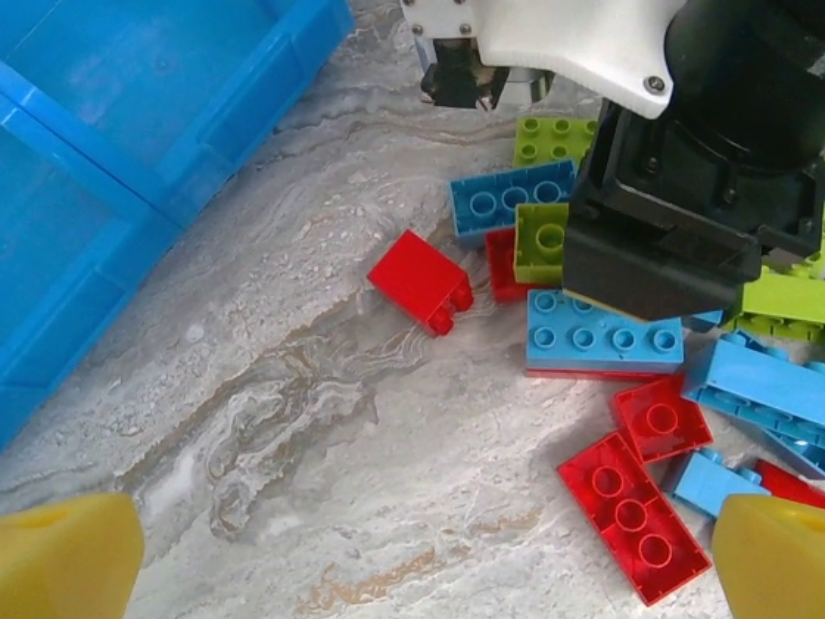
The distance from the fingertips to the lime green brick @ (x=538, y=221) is 190 mm.
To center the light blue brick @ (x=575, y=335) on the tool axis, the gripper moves 63 mm right and 41 mm down.
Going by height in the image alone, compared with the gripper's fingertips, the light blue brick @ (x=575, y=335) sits higher.
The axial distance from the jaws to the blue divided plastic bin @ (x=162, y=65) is 337 mm.
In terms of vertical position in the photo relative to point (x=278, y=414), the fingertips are further down.
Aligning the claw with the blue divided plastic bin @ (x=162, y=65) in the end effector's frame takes 172 mm left and 55 mm up.
